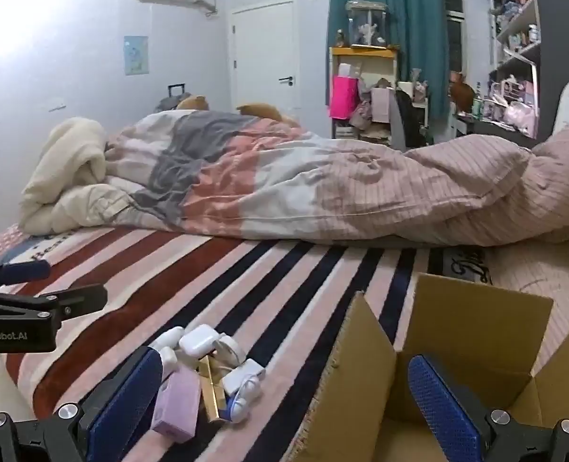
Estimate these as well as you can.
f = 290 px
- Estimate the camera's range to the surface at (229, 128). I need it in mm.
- about 784 millimeters
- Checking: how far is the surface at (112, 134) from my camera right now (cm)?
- about 82.1 centimeters
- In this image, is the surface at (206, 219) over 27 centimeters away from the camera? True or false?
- true
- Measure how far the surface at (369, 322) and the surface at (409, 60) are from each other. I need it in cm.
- about 285.5 centimeters
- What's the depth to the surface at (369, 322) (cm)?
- about 19.9 centimeters
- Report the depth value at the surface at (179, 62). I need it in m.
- about 2.544 meters
